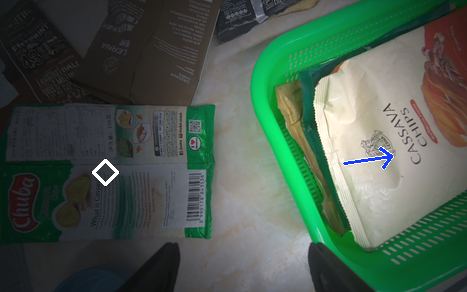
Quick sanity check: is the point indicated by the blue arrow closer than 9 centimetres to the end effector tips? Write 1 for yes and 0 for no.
0
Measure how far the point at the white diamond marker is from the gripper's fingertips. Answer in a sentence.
The gap from the gripper tips to the point at the white diamond marker is around 23 centimetres.
